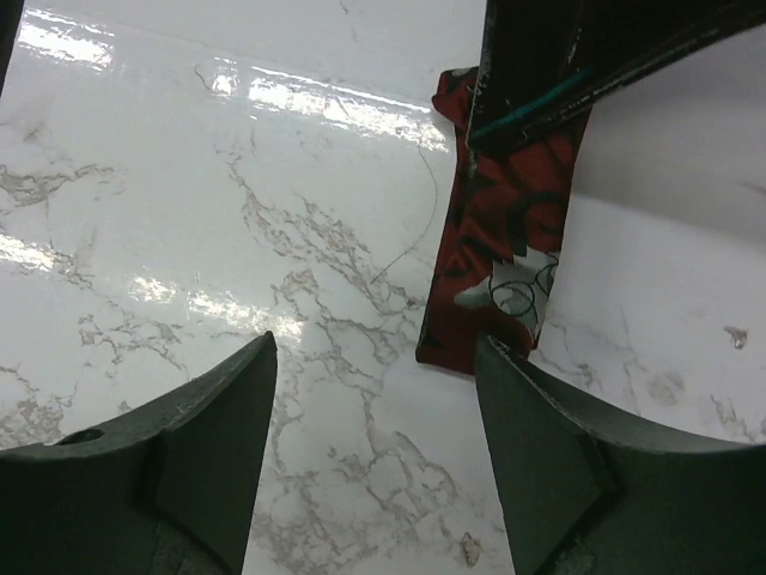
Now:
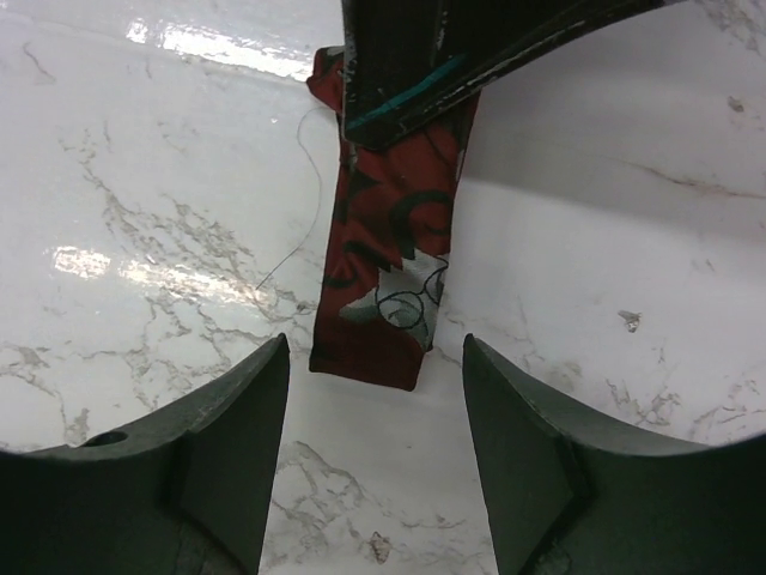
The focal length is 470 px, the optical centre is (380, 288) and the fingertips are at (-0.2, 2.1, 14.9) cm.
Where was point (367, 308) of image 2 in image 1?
[481, 295]
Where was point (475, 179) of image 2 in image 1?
[583, 195]
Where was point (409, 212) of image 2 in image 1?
[525, 210]
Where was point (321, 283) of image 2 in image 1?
[431, 280]
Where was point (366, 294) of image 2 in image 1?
[480, 282]
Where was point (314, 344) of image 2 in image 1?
[422, 334]
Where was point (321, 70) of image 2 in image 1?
[446, 89]
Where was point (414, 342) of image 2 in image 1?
[524, 329]
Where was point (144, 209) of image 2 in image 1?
[277, 205]
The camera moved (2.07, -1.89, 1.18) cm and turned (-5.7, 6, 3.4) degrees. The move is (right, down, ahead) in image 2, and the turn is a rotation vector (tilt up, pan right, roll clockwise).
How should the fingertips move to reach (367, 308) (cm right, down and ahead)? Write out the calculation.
Match in image 1: (481, 295)
Lens distortion: small
Without the rotation = (481, 295) rotated by (5.7, -6, -3.4) degrees = (430, 244)
Parallax in y = 244 - 308 = -64 px
Pixels from centre = 244 - 288 = -44 px
Depth = (focal length · move down - pixels from centre · move ahead) / parallax = (470 · (-1.89) - (-44) · 1.18) / (-64) = (-888.3 - (-51.92)) / (-64) = -836.38 / (-64) = 13.1 cm
Right of the camera = (x - centre x) · depth / focal length = (367 - 380) · 13.1 / 470 = -0.4 cm
Down from the camera = (y - centre y) · depth / focal length = (308 - 288) · 13.1 / 470 = 0.6 cm
From the fingertips = (right, down, depth) - fingertips = (-0.4, 0.6, 13.1) - (-0.2, 2.1, 14.9) = (-0.2, -1.5, -1.8) cm
Between the fingers? no
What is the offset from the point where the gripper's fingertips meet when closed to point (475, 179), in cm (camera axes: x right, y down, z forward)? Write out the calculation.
Match in image 1: (583, 195)
Lens distortion: small
Without the rotation = (583, 195) rotated by (5.7, -6, -3.4) degrees = (524, 139)
Parallax in x = 524 - 475 = 49 px
Pixels from centre = 524 - 380 = 144 px
Depth = (focal length · move right - pixels from centre · move ahead) / parallax = (470 · 2.07 - 144 · 1.18) / 49 = (972.9 - 169.92) / 49 = 802.98 / 49 = 16.4 cm
Right of the camera = (x - centre x) · depth / focal length = (475 - 380) · 16.4 / 470 = 3.3 cm
Down from the camera = (y - centre y) · depth / focal length = (179 - 288) · 16.4 / 470 = -3.8 cm
From the fingertips = (right, down, depth) - fingertips = (3.3, -3.8, 16.4) - (-0.2, 2.1, 14.9) = (3.5, -5.9, 1.5) cm
Between the fingers? no
